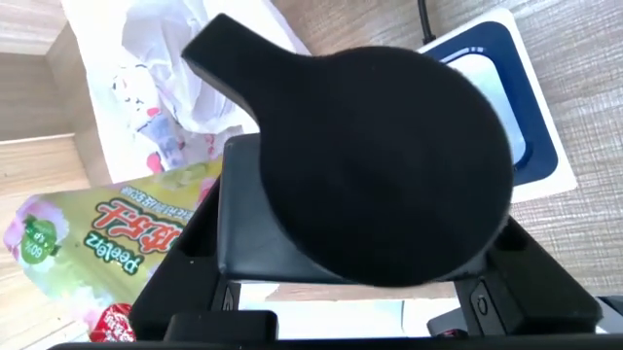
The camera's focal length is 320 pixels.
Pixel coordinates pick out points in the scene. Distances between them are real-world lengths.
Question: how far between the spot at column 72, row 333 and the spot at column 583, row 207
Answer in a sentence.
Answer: The spot at column 72, row 333 and the spot at column 583, row 207 are 70.1 cm apart.

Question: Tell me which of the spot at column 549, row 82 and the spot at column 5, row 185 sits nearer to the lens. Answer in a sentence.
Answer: Checking the spot at column 549, row 82 against the spot at column 5, row 185, the one with less depth is the spot at column 549, row 82.

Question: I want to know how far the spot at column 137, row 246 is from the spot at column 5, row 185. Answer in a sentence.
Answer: As the crow flies, the spot at column 137, row 246 to the spot at column 5, row 185 is 42.5 cm.

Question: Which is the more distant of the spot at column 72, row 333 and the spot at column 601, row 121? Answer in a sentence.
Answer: Of the pair the spot at column 72, row 333 and the spot at column 601, row 121, the one farther out is the spot at column 72, row 333.

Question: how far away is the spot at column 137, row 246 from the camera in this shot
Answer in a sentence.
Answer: From the viewpoint of this photo, the spot at column 137, row 246 is 23.7 cm away.

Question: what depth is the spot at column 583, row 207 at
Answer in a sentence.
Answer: Along the camera's viewing axis, the spot at column 583, row 207 is 20.4 cm out.

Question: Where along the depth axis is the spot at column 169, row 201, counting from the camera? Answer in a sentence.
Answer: From the lens, the spot at column 169, row 201 is about 27.8 cm away.

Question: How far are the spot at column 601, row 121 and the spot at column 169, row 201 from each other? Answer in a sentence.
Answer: The direct distance between the spot at column 601, row 121 and the spot at column 169, row 201 works out to 31.8 cm.

